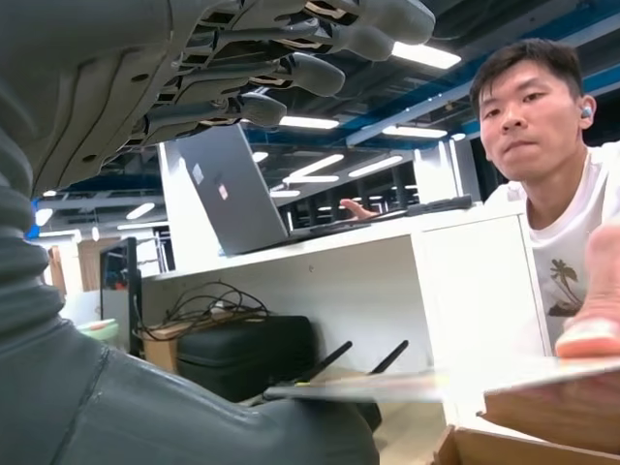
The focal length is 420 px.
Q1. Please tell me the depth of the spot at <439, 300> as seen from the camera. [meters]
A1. 0.395 meters.

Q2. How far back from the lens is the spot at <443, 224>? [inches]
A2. 16.2 inches.

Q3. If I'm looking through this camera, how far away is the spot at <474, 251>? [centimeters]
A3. 43.7 centimeters.

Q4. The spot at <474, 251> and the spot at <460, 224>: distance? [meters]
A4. 0.036 meters.

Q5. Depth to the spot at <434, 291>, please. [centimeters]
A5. 39.3 centimeters.

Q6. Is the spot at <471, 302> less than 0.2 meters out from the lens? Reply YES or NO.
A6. NO.

